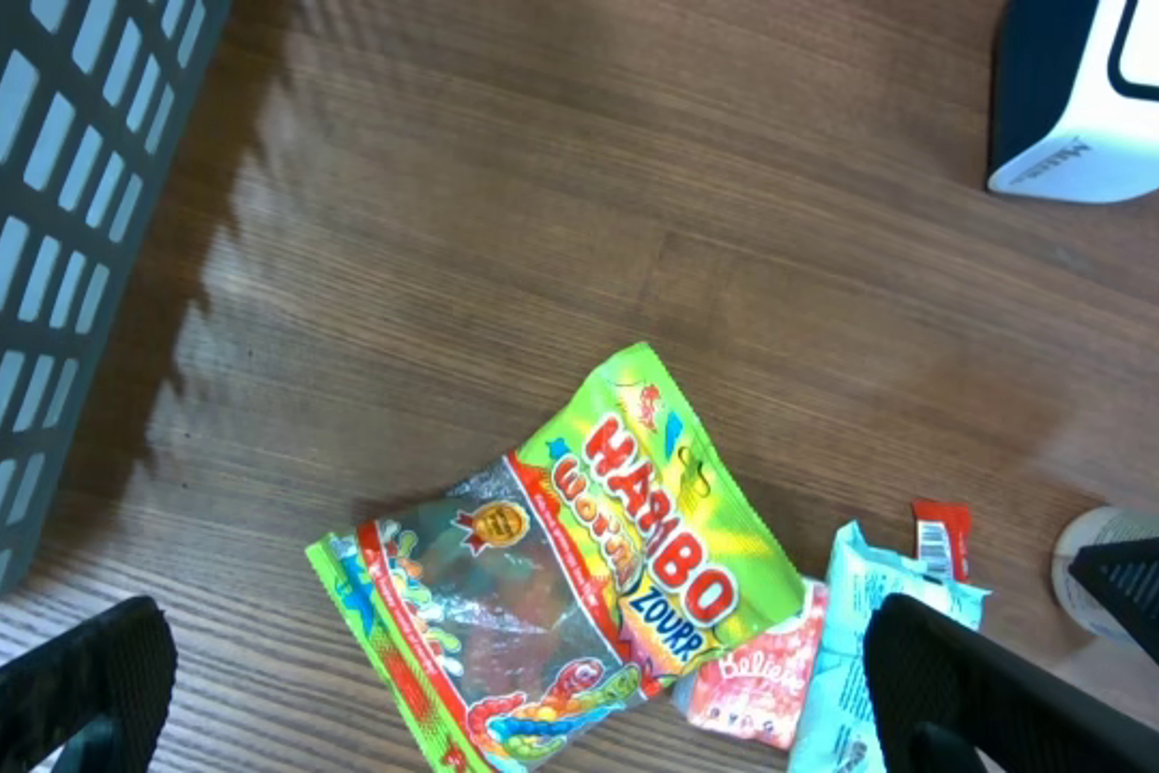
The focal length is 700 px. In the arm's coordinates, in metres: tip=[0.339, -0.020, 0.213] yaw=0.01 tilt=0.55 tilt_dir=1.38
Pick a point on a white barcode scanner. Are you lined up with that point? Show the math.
White barcode scanner: at (1102, 61)
Spot straight below the gripper: (462, 502)
Offset right in the image ~ 0.272 m
Offset up in the image ~ 0.193 m
Image right, in the arm's axes = (cos(yaw), sin(yaw)) = (cos(0.01), sin(0.01)) = (1.000, 0.010)
Image up, in the arm's axes = (-sin(yaw), cos(yaw)) = (-0.010, 1.000)
Move = offset right * image right + offset up * image up = 0.272 * (1.000, 0.010) + 0.193 * (-0.010, 1.000) = (0.270, 0.196) m
New position = tip + move = (0.339, -0.020) + (0.270, 0.196) = (0.609, 0.176) m
Distance to move = sqrt(0.270**2 + 0.196**2) = 0.334 m
Lined up (within 0.02 m)? 0.334 >= 0.02, so no
